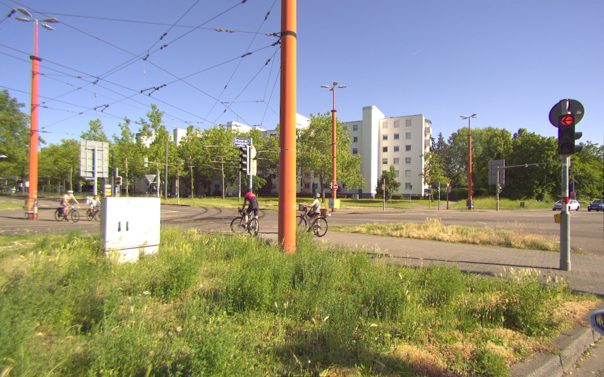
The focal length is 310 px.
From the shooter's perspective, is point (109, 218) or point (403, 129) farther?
point (403, 129)

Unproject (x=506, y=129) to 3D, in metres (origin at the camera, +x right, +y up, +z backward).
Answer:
(49.39, 14.37, -75.68)

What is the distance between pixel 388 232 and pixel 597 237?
7.31m

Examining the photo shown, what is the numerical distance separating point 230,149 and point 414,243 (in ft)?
164

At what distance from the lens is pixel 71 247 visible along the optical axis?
6074 mm

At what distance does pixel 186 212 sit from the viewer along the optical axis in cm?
2645

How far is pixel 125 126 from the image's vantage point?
50.4 m

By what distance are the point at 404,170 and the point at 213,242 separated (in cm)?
6826

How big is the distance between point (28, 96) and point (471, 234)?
26.1 meters

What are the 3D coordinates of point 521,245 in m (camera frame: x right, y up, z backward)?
(6.60, -1.60, -9.40)

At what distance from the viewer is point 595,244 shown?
31.7 feet

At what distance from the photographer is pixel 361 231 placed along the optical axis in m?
12.7

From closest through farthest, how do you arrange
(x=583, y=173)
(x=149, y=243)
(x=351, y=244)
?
(x=149, y=243) → (x=351, y=244) → (x=583, y=173)

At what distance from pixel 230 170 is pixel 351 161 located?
3176 cm

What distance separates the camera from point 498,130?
3000 inches

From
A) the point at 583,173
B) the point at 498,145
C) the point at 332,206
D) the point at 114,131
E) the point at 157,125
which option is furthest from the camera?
the point at 498,145

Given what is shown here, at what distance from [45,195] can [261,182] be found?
1838 inches

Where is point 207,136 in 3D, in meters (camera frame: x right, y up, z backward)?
(-19.98, 10.66, -63.61)

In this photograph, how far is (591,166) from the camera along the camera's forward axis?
60.9 meters

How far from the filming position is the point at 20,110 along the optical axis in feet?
188

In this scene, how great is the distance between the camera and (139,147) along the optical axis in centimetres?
4466

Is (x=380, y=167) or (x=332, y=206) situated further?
(x=380, y=167)

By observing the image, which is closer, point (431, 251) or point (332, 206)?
point (431, 251)
